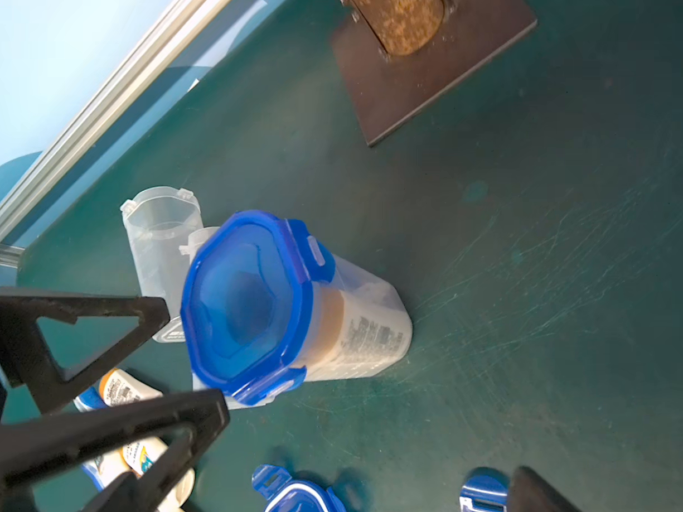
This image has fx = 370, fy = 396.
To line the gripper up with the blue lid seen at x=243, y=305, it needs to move 1.5 in left.
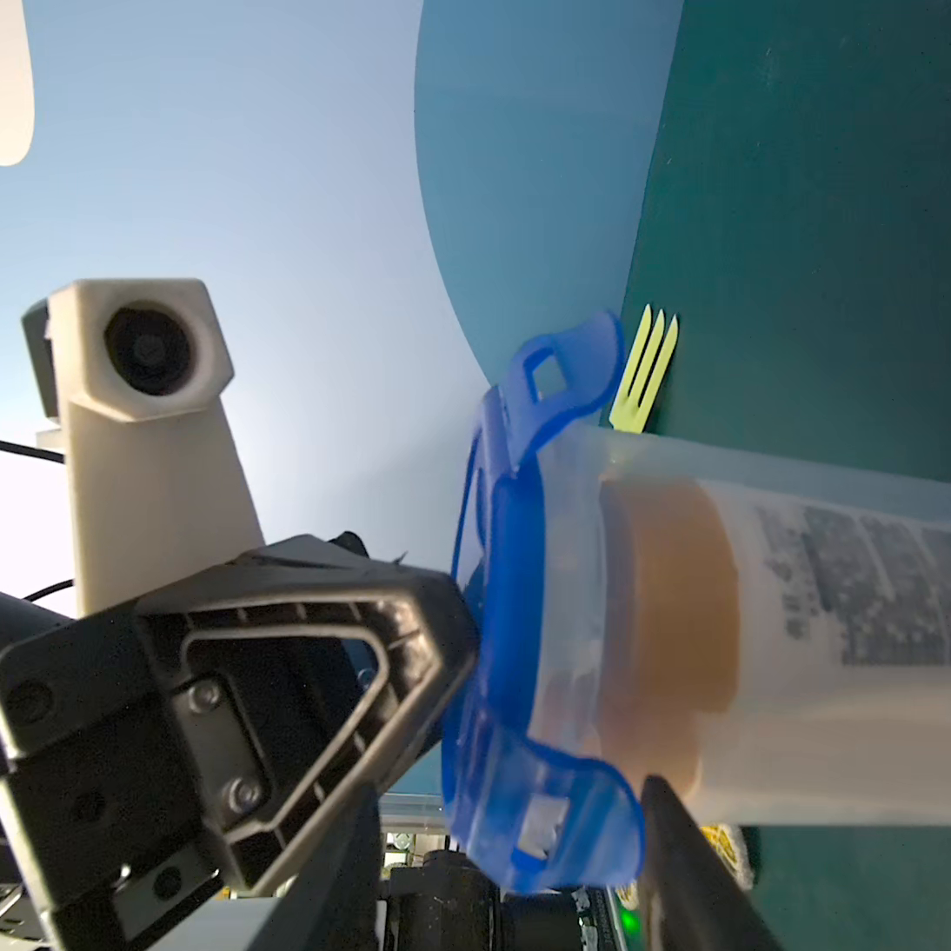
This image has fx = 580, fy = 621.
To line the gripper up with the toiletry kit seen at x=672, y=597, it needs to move 1.1 in right.
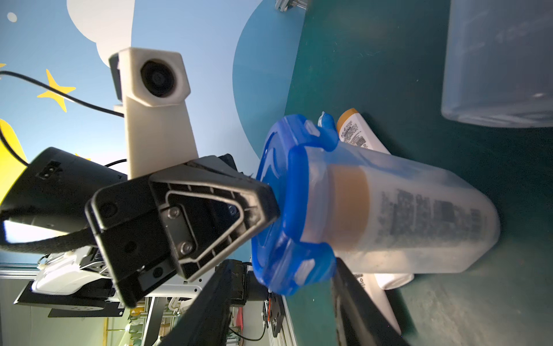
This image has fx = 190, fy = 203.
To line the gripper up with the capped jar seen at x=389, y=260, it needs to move 2.4 in right.
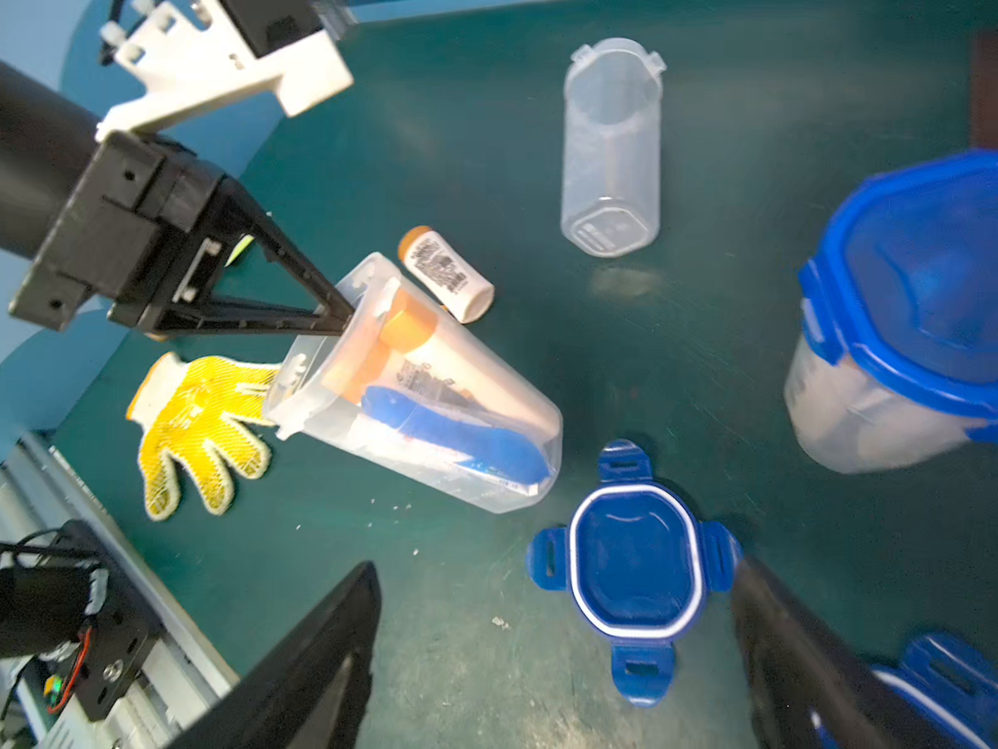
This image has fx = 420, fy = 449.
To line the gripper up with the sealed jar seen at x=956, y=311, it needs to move 5.0 in right.
